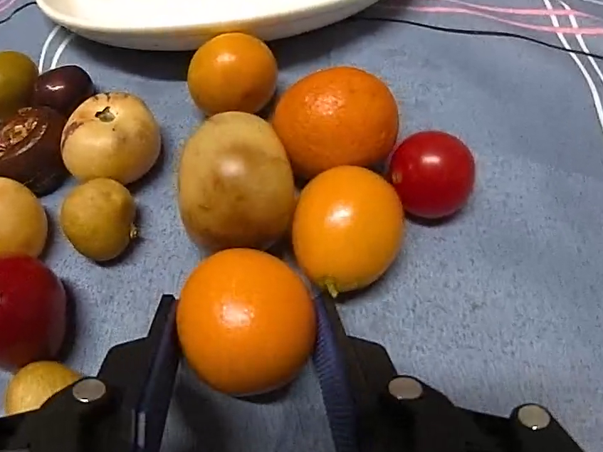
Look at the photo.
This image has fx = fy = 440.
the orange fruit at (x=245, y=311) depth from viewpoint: 4 in.
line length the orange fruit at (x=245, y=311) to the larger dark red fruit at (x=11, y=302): 3 in.
